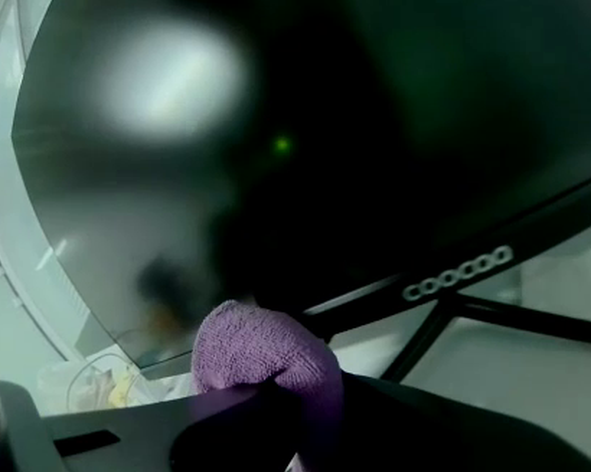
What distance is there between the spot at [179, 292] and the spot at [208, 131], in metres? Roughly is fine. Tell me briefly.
Looks like 0.09 meters.
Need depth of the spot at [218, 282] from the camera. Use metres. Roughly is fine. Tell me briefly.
0.11 meters from the camera.
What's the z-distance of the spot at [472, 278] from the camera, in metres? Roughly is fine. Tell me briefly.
About 0.07 meters from the camera.
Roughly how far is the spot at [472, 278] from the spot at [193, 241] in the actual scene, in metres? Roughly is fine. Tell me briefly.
Estimated: 0.13 meters.
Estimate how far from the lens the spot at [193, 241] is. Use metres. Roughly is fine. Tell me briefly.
Looks like 0.10 meters.
